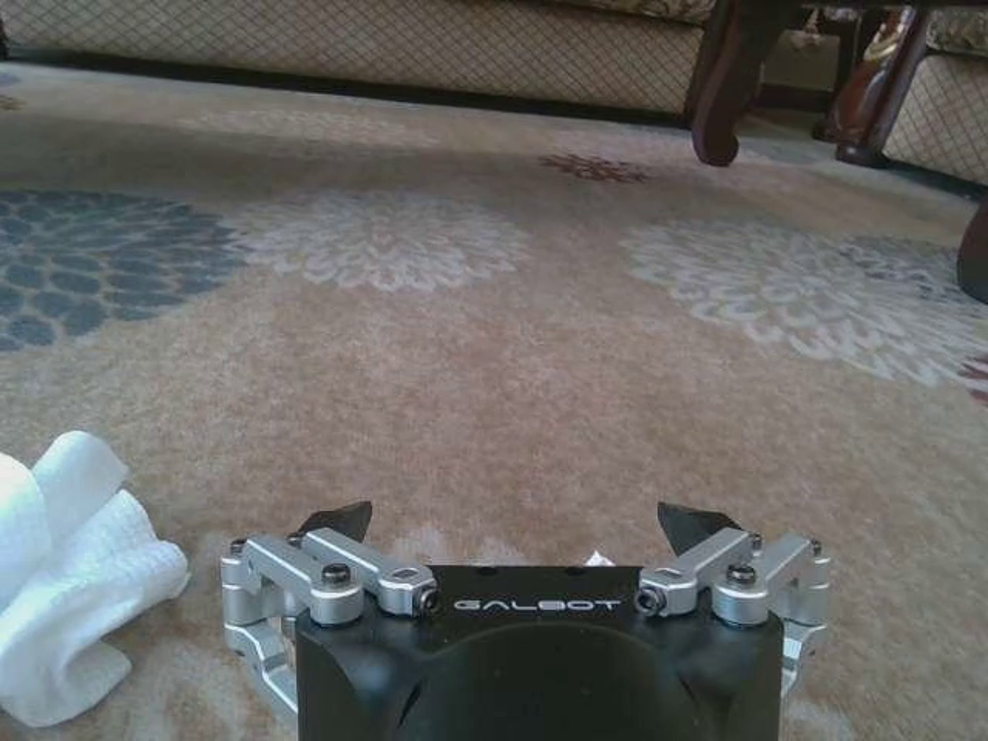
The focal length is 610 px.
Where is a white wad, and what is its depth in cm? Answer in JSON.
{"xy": [70, 571], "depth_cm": 21.6}
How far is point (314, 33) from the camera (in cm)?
140.5
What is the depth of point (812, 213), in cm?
98.3
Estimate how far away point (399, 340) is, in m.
0.468
